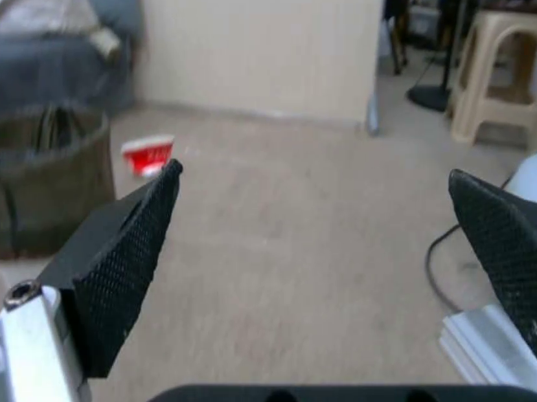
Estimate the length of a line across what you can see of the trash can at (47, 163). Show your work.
True size ≈ 27.5 cm
Endpoints: (47, 106), (47, 254)
Size in the image = 254 - 106 = 148 px
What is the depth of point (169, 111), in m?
1.568
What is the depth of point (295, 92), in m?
1.552
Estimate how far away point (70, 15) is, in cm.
119.7
